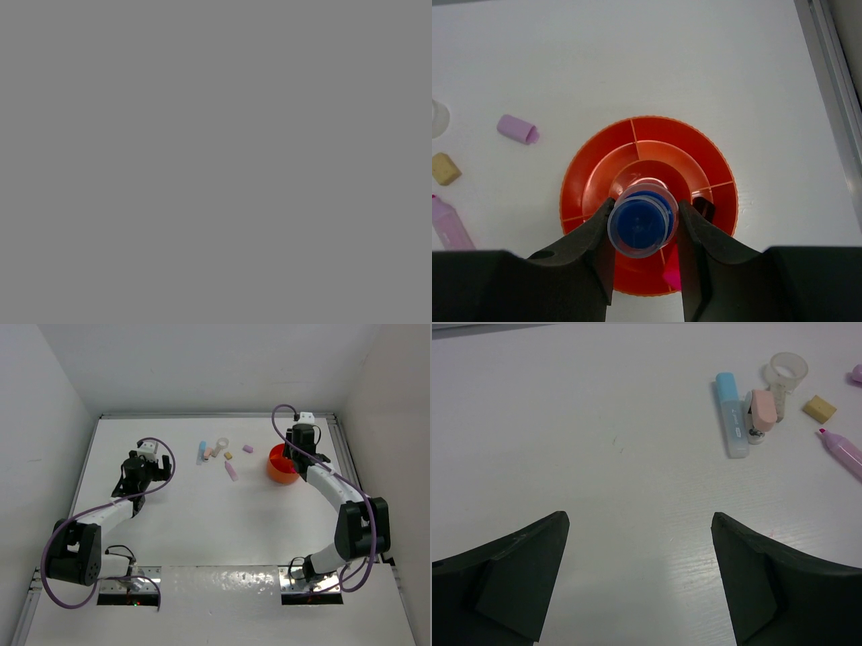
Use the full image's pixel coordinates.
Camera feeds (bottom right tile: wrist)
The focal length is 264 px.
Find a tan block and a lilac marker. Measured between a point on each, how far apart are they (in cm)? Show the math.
Tan block: pixel (820, 408), depth ≈ 32.6 cm
Lilac marker: pixel (843, 452), depth ≈ 30.8 cm
Offset across the image ≈ 6.0 cm
Depth offset = 32.6 - 30.8 = 1.8 cm
Straight-line distance = √(offset across the image² + depth offset²) = √(6.0² + 1.8²) = 6.3 cm
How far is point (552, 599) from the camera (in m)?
0.249
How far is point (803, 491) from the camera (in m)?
0.297
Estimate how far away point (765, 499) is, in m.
0.292
